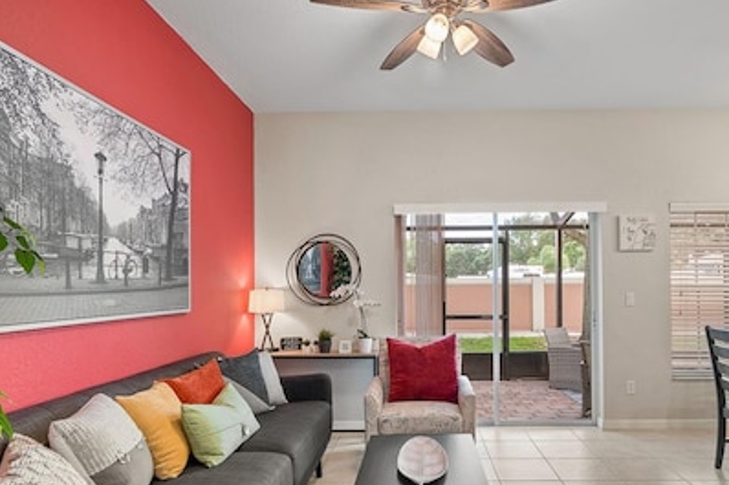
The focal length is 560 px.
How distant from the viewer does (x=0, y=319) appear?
6.93ft

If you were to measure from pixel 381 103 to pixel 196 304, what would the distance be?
90.7 inches

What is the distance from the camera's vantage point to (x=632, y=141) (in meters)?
4.91

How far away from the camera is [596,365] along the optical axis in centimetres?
485

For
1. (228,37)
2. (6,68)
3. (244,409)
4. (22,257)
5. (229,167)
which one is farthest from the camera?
(229,167)

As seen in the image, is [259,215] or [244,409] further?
[259,215]

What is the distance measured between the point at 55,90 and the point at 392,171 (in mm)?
3035

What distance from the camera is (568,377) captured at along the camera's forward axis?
17.7ft

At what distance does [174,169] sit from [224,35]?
0.90 meters

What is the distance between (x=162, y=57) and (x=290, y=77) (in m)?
1.07

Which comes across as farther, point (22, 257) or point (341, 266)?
point (341, 266)

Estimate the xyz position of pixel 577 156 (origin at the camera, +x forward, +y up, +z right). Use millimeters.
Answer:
(4955, 768, 1928)

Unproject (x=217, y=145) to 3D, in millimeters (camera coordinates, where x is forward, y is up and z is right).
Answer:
(4360, 709, -1075)

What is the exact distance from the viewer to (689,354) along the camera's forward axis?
4.67 m

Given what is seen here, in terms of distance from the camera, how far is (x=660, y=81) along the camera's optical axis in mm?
4235

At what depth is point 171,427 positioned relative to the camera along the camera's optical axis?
2.48m

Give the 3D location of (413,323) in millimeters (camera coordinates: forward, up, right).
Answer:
(5112, -749, 462)

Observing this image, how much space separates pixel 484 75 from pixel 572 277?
2197 millimetres

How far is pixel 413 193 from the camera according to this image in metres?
5.08

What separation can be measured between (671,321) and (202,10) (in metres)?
4.36

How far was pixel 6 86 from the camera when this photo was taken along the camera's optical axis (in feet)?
7.25

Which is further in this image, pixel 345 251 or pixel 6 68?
pixel 345 251

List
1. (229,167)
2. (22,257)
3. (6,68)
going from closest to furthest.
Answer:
(22,257) → (6,68) → (229,167)
